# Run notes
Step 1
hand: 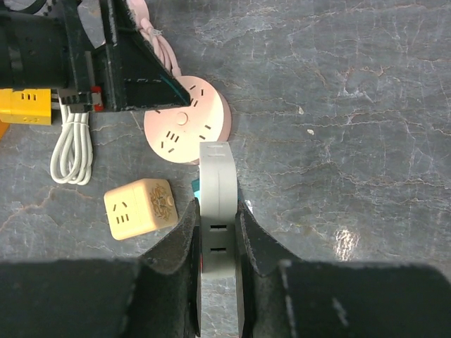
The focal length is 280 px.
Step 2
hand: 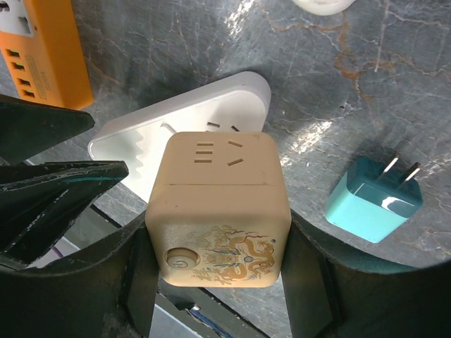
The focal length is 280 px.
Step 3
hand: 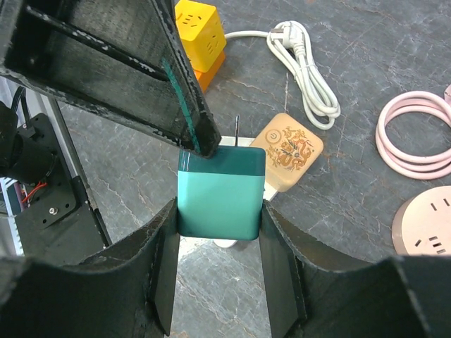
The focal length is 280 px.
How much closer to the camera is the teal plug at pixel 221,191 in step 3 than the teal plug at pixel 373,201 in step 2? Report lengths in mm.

37 millimeters.

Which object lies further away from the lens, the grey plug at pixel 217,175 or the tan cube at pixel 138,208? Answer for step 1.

The tan cube.

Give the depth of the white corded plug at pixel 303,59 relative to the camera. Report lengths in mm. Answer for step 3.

Around 360 millimeters.

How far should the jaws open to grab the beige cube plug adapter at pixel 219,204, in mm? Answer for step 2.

Around 55 millimeters.

